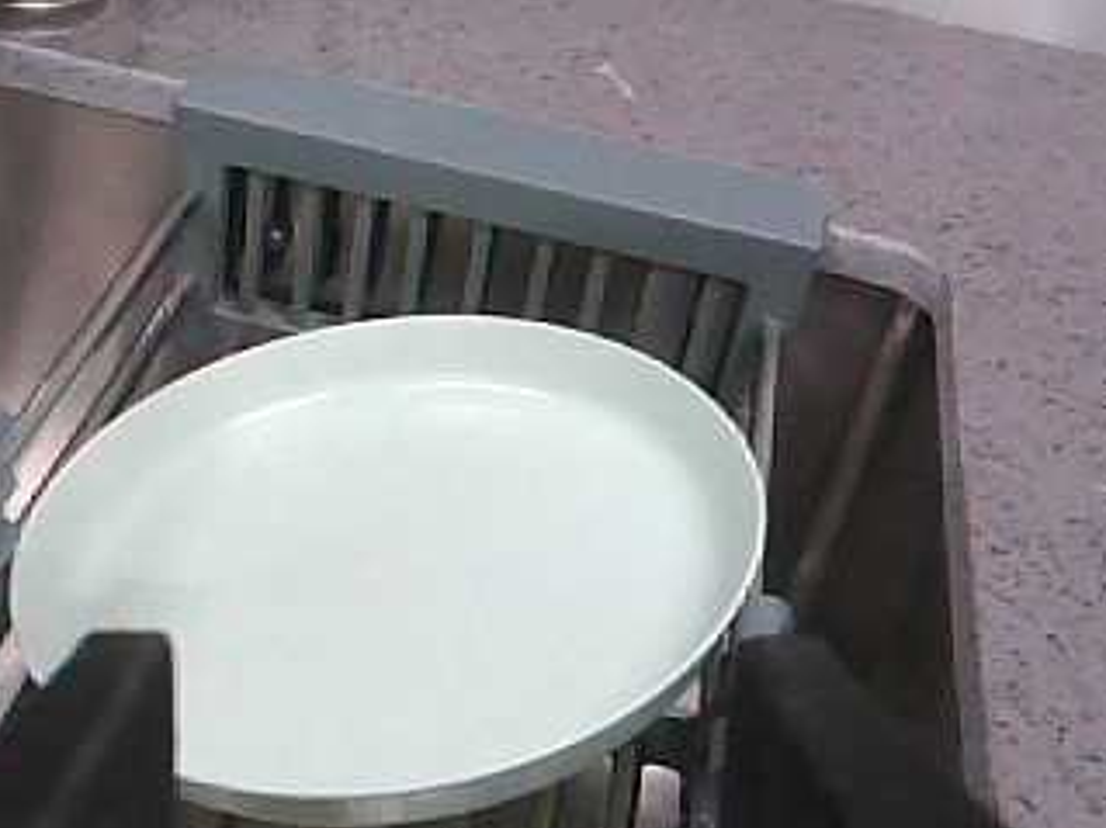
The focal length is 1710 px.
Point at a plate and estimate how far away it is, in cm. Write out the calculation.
Pixel: (438, 549)
Opposite edges: (22, 639), (761, 500)
Size in pixels = √((761 − 22)² + (639 − 500)²) = 752 px
Physical size ≈ 17.7 cm
Distance = focal length × physical size / size in pixels = 1710 × 17.7 / 752 = 40.2 cm
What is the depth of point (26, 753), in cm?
9.5
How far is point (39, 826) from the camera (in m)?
0.090
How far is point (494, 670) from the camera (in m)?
0.396
